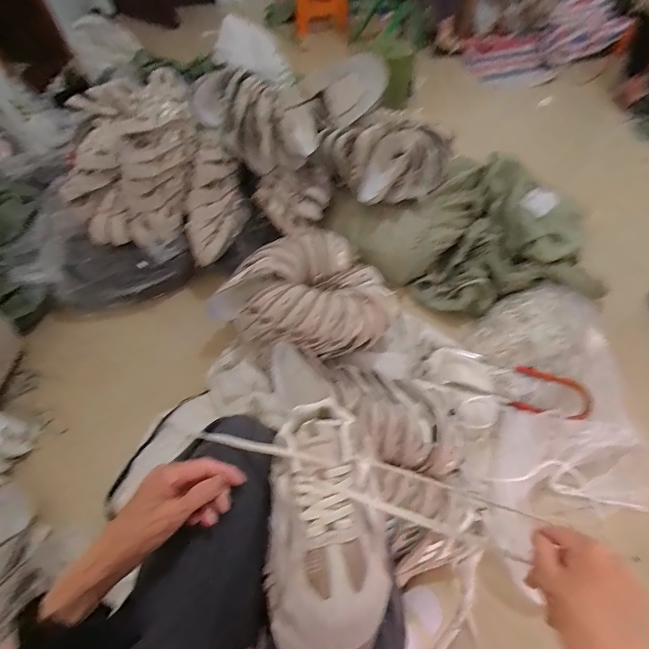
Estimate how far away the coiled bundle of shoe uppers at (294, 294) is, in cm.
94.2
